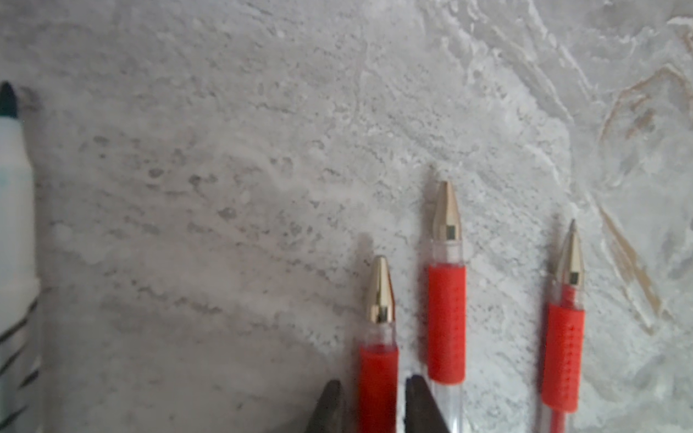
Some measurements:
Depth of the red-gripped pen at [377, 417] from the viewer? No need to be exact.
4 inches
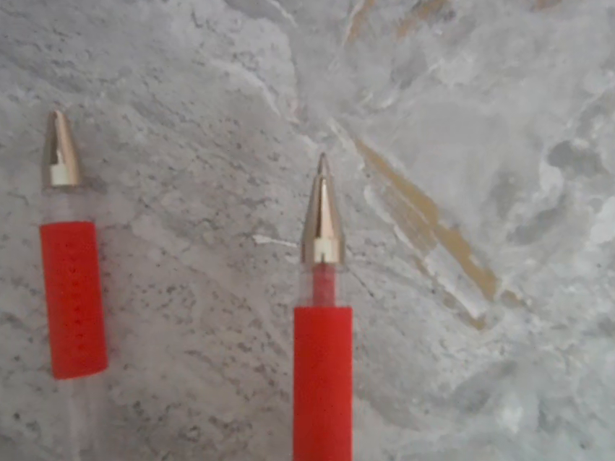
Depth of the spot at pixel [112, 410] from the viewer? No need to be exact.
4 inches
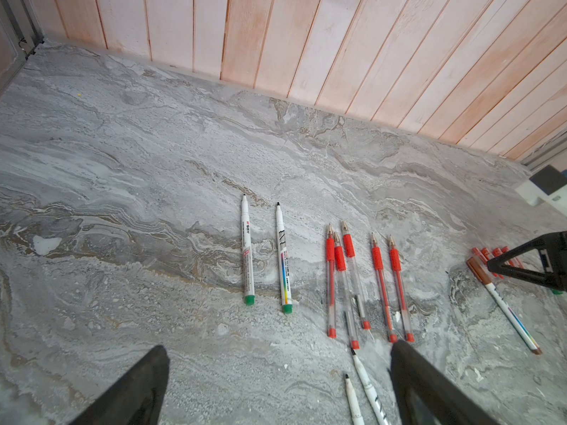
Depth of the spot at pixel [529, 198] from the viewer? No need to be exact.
13 inches
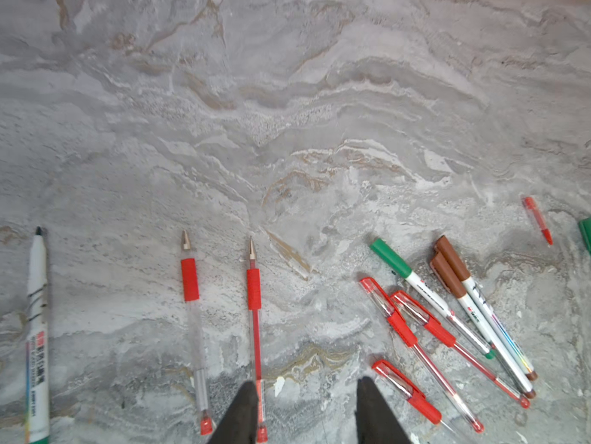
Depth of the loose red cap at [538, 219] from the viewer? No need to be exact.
12 inches
